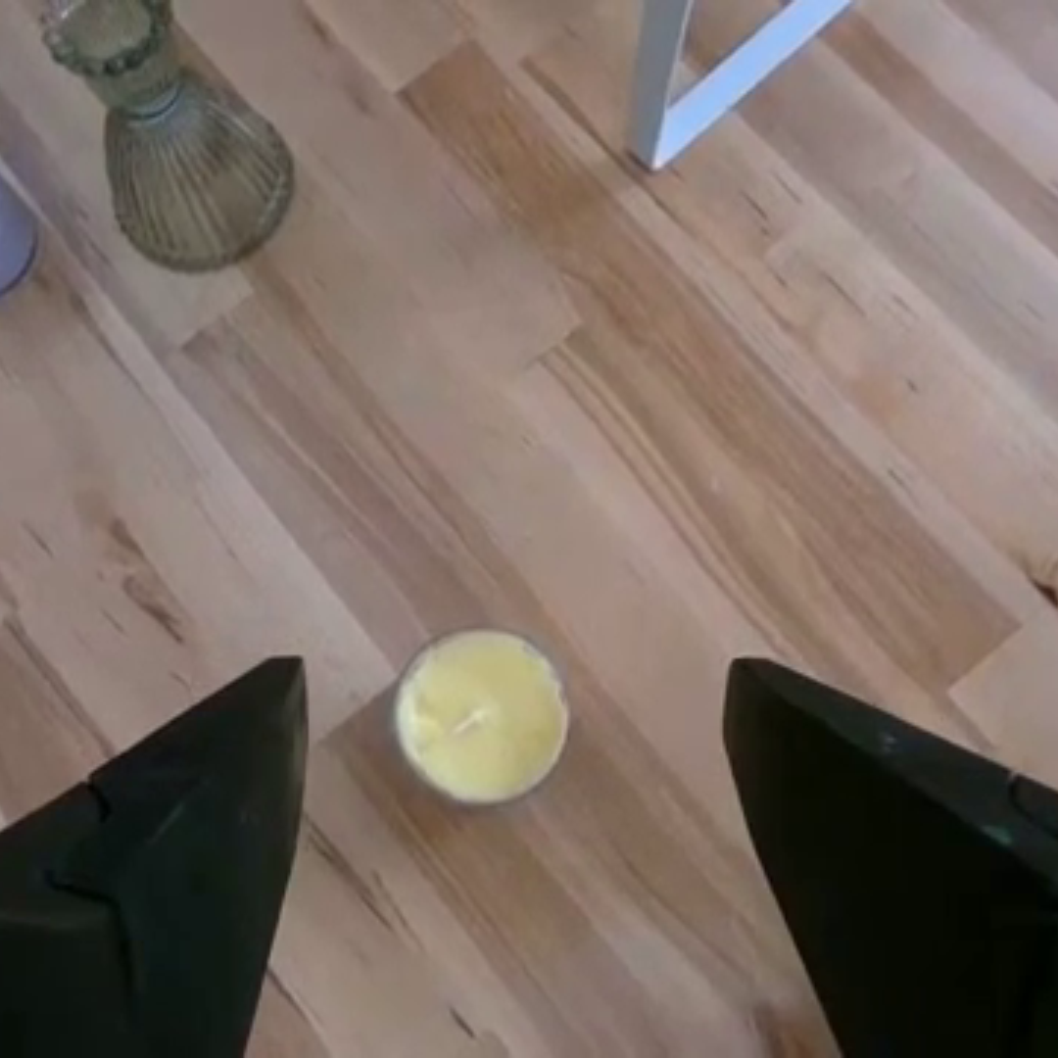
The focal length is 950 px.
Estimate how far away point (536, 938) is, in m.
0.295
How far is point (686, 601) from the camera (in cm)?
31.3
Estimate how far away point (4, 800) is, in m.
0.316
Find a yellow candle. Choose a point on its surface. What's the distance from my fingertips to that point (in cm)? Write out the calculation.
Where the fingertips would meet: at (539, 694), depth ≈ 10.9 cm
Yellow candle: at (480, 715), depth ≈ 27.7 cm
Forward = object depth - fingertip depth = 27.7 - 10.9 = 16.8 cm
Right of the fingertips ≈ -0.1 cm
Down from the fingertips ≈ 3.5 cm
Distance = √(forward² + right² + down²) = √(16.8² + (-0.1)² + 3.5²) = 17.2 cm
